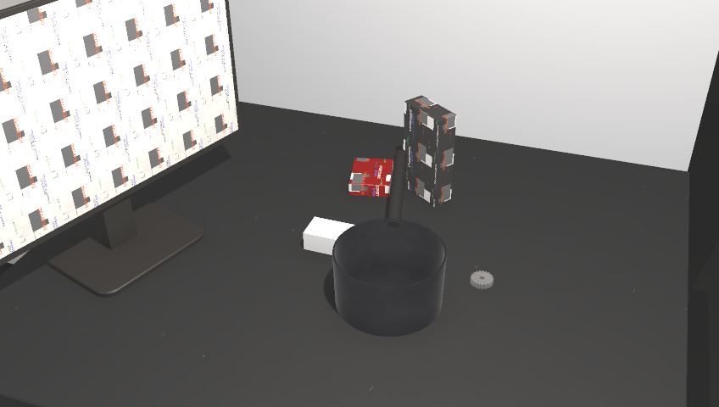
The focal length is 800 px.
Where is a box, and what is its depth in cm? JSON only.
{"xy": [371, 177], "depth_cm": 149.0}
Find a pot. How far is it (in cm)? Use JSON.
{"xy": [389, 264], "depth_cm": 130.3}
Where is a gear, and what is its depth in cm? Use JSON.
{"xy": [482, 280], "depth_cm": 126.5}
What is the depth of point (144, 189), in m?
1.51
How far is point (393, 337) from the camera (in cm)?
117.2
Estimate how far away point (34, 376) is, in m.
1.11
